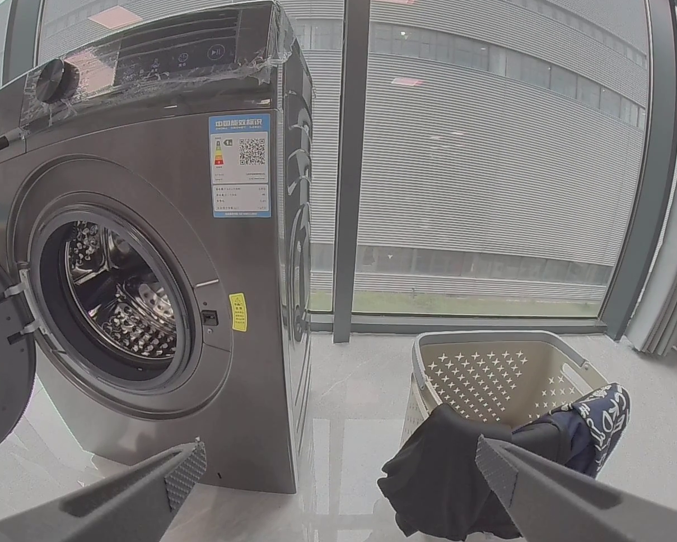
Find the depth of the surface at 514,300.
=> 127.6 centimeters
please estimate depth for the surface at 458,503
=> 33.5 centimeters
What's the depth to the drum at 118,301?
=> 63.6 centimeters
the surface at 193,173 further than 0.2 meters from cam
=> yes
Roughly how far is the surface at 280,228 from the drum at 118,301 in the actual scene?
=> 60.0 centimeters
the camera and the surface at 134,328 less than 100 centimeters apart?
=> yes
